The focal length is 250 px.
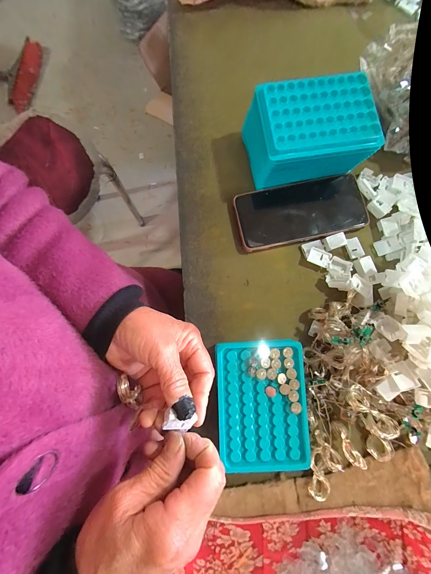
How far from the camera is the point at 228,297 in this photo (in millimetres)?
322

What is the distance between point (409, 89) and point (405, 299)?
10.21 inches

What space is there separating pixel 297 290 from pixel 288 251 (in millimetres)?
53

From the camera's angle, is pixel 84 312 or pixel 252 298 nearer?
pixel 84 312

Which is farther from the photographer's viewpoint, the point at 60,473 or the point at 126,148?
the point at 126,148

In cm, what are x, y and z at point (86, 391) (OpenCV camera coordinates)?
(-11.2, 9.0, 21.7)

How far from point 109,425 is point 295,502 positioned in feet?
0.713

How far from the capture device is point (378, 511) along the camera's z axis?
0.887 ft

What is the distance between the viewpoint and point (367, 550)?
0.881 feet

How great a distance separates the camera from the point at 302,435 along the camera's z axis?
0.272m

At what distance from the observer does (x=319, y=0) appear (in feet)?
1.246

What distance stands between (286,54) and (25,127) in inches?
23.72

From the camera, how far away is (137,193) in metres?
1.069

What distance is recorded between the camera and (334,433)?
29.6cm

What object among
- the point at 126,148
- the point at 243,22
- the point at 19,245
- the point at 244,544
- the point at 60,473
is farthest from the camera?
the point at 126,148

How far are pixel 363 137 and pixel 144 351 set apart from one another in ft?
1.043

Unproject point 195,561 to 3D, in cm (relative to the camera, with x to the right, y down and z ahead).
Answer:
(-2.1, 29.3, 26.8)

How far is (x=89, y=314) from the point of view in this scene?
23.4cm

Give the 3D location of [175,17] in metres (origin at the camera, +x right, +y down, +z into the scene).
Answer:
(-0.059, -0.403, 0.376)

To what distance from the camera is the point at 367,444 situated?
0.289 meters

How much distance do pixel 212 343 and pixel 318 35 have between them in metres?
0.509

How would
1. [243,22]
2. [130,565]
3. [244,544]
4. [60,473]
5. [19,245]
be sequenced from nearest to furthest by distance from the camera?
[130,565], [60,473], [19,245], [244,544], [243,22]
